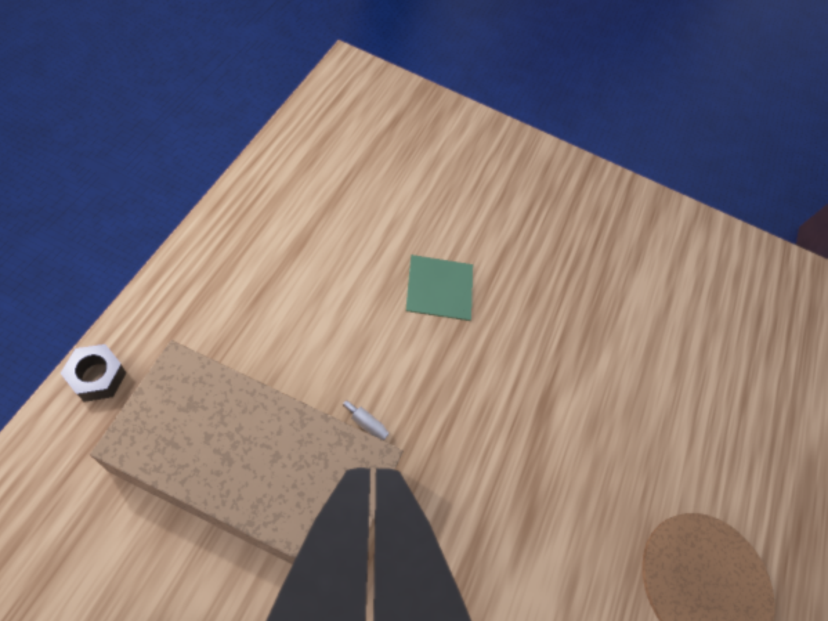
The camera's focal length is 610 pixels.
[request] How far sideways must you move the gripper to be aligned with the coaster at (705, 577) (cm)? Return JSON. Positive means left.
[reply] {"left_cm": -21.5}
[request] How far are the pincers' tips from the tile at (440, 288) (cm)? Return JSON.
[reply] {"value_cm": 37.7}
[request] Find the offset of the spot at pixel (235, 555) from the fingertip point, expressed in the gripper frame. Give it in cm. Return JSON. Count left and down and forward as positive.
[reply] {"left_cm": 8.8, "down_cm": 17.4, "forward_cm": 23.3}
